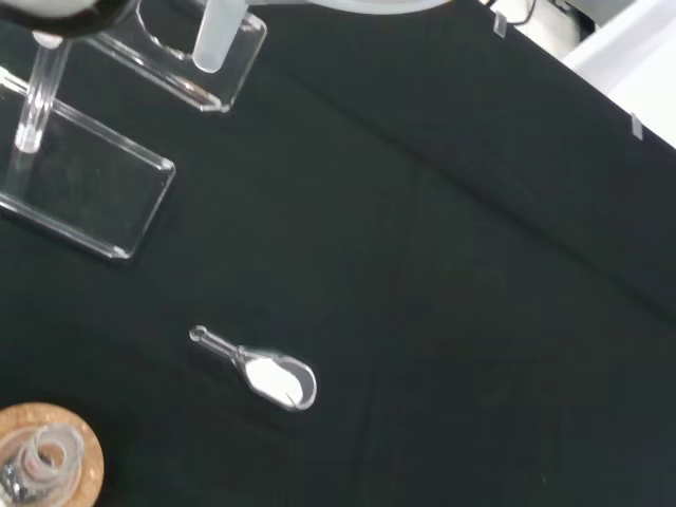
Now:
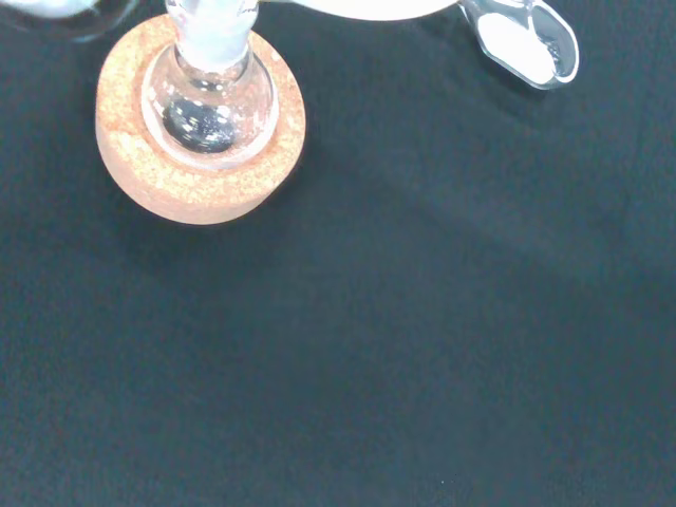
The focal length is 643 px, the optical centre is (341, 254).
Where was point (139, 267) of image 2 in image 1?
out of view
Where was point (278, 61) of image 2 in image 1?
[87, 430]
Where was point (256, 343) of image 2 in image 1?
out of view
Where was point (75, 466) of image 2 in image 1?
out of view
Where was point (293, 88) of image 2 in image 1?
[96, 448]
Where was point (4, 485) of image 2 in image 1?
out of view
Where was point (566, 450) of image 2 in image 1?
out of view
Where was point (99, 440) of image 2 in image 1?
out of view
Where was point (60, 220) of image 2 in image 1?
out of view
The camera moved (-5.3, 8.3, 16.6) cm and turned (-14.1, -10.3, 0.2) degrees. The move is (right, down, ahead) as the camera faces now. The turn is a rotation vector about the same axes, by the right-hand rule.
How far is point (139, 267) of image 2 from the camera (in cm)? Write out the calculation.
Same point in image 1: out of view, so can't triangulate
Depth ≈ 25.5 cm
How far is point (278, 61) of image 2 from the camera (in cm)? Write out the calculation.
Same point in image 1: (87, 430)
Lens distortion: small
With the camera's turn undone = (87, 430) rotated by (14.1, 10.3, -0.2) degrees = (220, 263)
Parallax in y = 263 - 61 = 202 px
Pixels from centre = 263 - 254 = 9 px
Depth = (focal length × move down - pixels from centre × move ahead) / parallax = (643 × 8.3 - 9 × 16.6) / 202 = (5336.9 - 149.4) / 202 = 5187.5 / 202 = 25.7 cm
